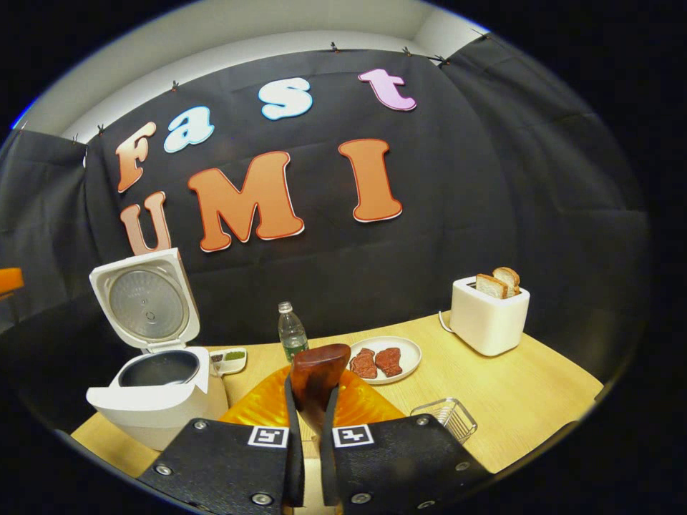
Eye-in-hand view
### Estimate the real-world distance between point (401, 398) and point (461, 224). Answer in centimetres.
62.9 cm

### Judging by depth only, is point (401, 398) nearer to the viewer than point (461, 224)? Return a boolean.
true

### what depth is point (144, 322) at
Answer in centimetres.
35.5 cm

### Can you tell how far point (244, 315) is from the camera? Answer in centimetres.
73.0 cm

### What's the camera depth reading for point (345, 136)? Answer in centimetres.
65.2 cm

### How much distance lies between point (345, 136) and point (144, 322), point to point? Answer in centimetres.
82.6 cm

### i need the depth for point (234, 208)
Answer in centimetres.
65.5 cm

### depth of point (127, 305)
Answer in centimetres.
32.3 cm

